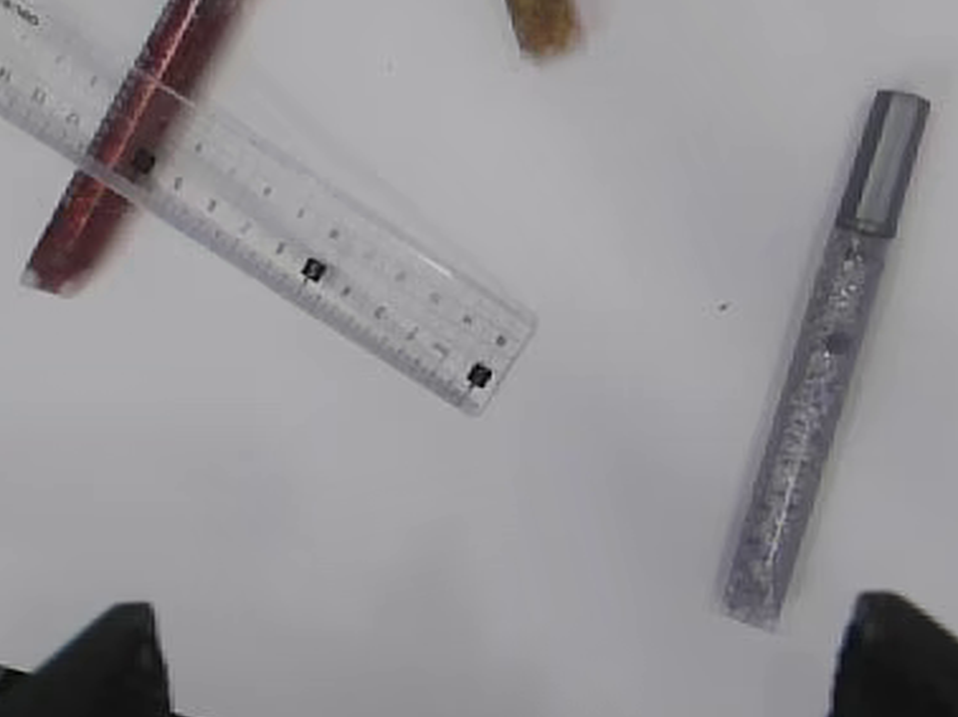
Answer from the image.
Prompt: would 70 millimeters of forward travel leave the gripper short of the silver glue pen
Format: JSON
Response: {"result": true}

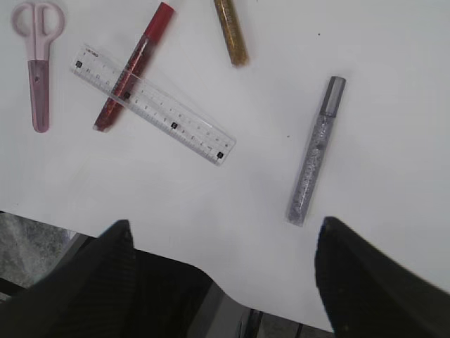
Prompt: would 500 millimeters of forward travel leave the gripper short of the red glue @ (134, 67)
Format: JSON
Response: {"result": false}

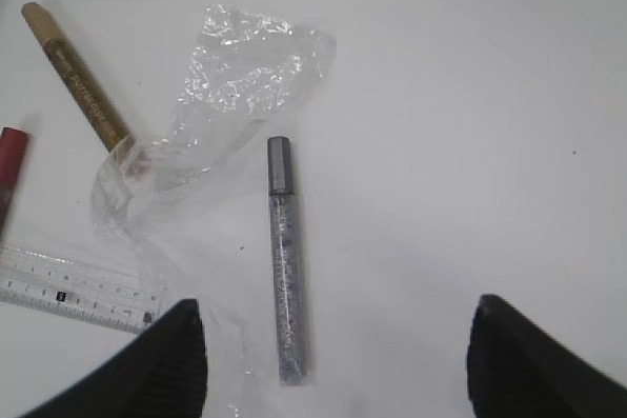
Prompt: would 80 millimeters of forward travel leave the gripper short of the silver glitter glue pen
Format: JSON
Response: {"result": true}

